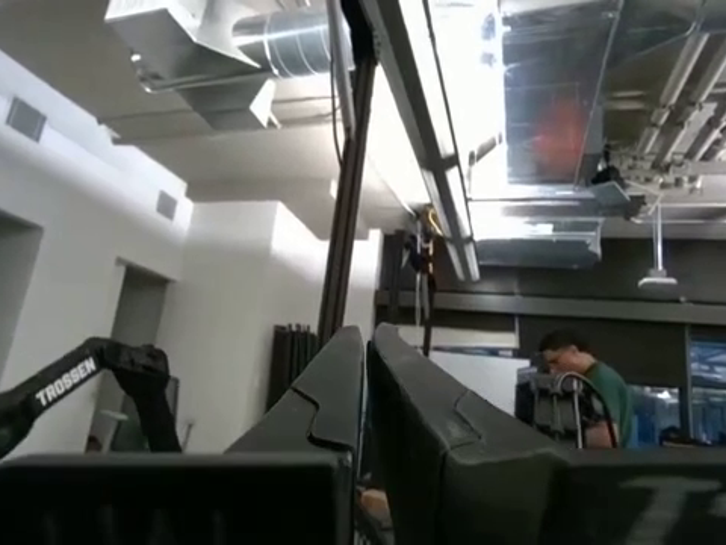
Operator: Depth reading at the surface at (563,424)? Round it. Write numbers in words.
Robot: fifty-one centimetres
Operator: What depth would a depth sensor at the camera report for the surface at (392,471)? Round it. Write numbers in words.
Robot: eight centimetres
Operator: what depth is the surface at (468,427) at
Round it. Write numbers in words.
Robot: six centimetres
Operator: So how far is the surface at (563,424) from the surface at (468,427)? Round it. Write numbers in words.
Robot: fifty-one centimetres
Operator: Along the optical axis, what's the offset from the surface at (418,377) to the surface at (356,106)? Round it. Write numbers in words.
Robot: one hundred five centimetres
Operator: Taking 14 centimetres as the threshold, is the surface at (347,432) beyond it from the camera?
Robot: nope
